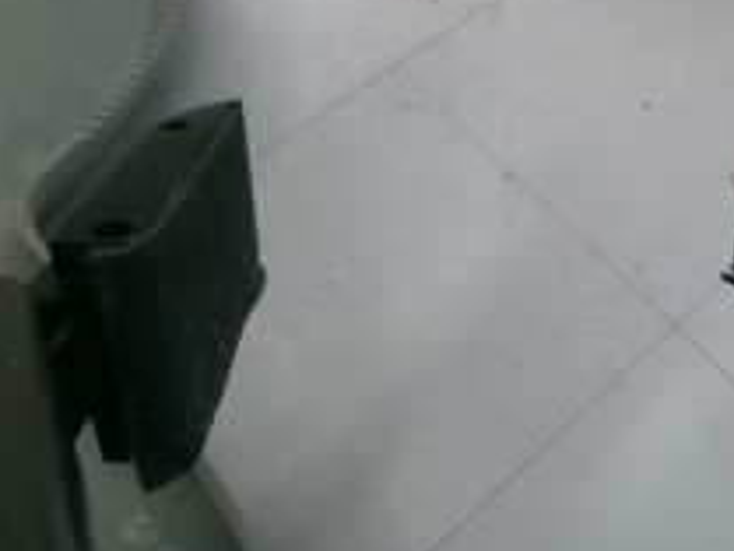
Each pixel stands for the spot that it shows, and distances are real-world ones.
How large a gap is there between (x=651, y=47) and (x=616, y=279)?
0.223ft

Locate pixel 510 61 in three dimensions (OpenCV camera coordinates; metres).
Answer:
(0.037, -0.055, 0.189)

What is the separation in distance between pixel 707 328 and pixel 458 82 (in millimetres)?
84

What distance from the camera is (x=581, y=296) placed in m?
0.16

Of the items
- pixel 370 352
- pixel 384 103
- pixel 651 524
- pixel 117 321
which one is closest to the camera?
pixel 117 321

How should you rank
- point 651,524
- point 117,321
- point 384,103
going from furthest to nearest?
point 384,103, point 651,524, point 117,321

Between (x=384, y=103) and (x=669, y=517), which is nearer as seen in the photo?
(x=669, y=517)

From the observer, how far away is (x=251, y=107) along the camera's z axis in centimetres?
19.0

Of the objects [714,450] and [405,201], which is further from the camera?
[405,201]

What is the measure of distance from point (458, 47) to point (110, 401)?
139 mm

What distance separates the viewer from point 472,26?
19.5cm

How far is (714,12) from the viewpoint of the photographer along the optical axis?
19.0 centimetres

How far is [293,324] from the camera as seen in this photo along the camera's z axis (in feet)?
0.54

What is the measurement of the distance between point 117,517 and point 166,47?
92mm

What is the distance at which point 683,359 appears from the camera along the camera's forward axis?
0.15 m

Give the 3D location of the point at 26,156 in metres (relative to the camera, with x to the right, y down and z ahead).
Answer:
(-0.080, -0.029, 0.190)

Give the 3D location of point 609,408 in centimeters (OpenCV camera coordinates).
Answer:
(4.9, 2.7, 15.0)

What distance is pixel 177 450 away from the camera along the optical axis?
0.289 feet

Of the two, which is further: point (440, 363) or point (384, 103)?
point (384, 103)

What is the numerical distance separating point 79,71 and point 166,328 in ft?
0.46

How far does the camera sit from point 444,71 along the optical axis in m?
0.19

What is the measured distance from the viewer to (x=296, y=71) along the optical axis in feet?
0.64
